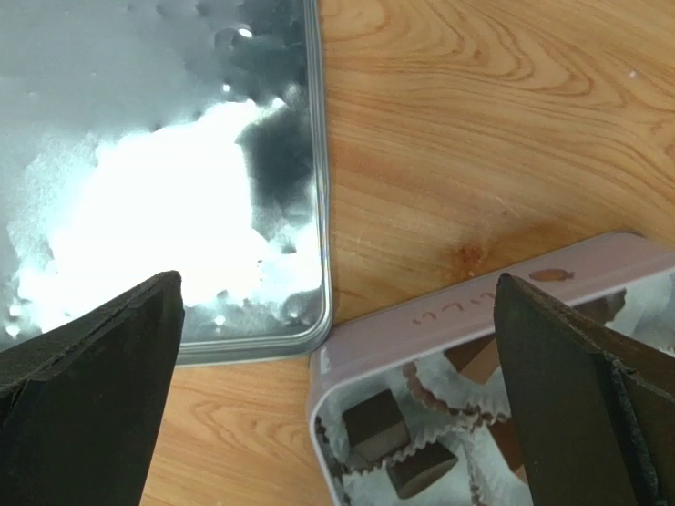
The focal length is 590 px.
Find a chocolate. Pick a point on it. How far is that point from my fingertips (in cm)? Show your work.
Where the fingertips would meet: at (337, 290), depth ≈ 14.9 cm
Chocolate: at (427, 465), depth ≈ 27.2 cm
Ahead = object depth - fingertip depth = 27.2 - 14.9 = 12.3 cm
Right of the fingertips ≈ 4.1 cm
Down from the fingertips ≈ 9.7 cm
Total distance = √(ahead² + right² + down²) = √(12.3² + 4.1² + 9.7²) = 16.2 cm
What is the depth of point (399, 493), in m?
0.276
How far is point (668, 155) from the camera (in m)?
0.283
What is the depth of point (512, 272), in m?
0.282
